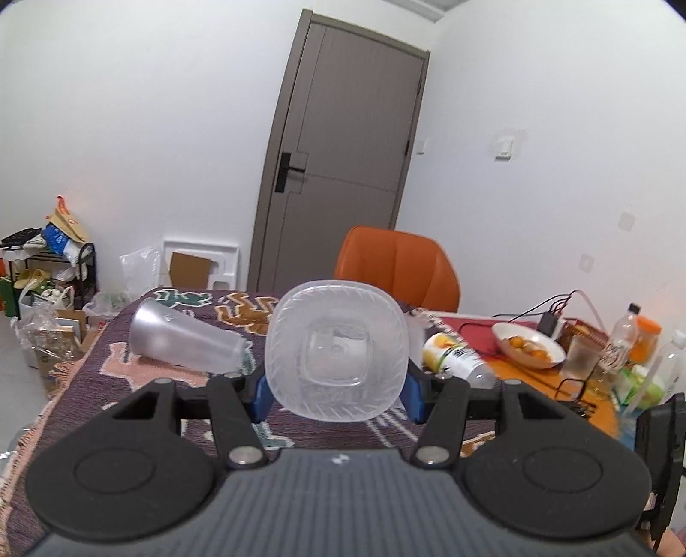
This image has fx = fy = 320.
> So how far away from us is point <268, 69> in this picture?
1422 millimetres.
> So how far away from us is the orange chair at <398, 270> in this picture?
1039 millimetres.
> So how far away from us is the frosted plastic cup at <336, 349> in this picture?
117 millimetres.
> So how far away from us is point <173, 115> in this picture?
1362 millimetres.
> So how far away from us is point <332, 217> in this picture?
1837 millimetres.
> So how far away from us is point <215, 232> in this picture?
1670 millimetres.
